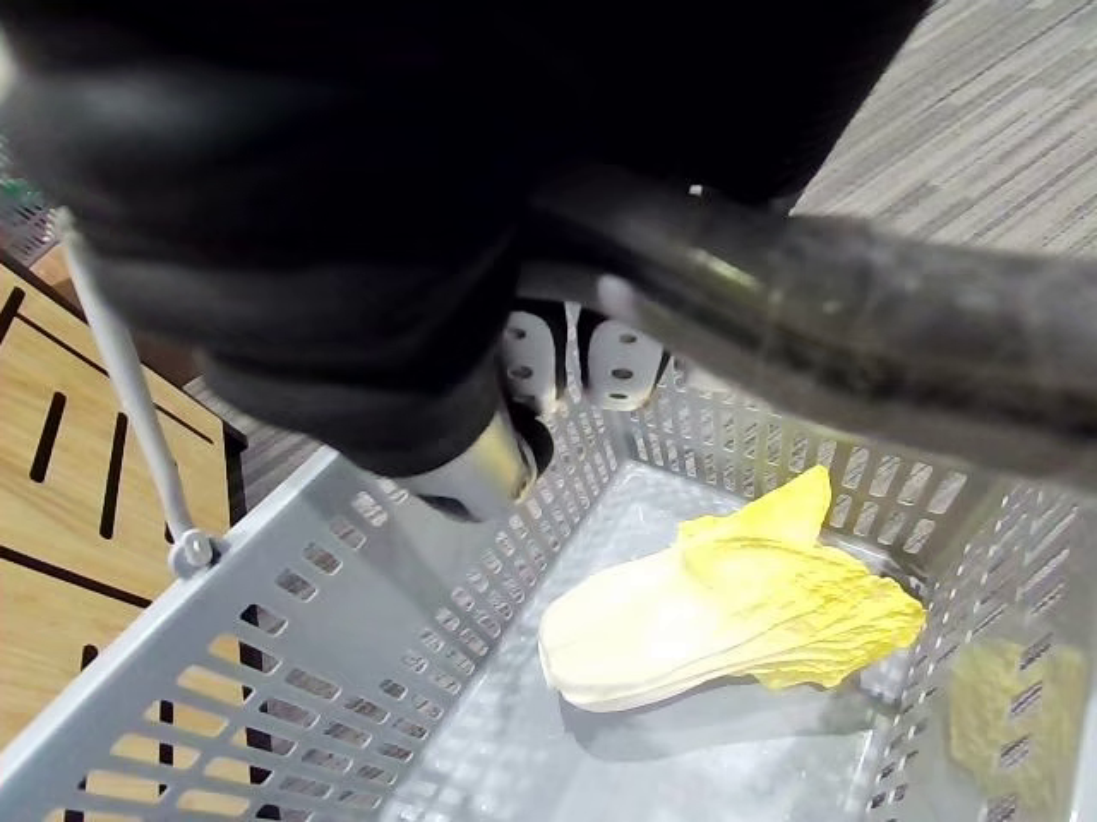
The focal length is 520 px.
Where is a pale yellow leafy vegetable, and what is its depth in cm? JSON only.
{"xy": [744, 598], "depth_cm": 26.0}
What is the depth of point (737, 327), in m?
0.060
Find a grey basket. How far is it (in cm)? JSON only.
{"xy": [374, 692], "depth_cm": 25.2}
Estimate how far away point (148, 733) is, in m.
0.165
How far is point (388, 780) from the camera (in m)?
0.281
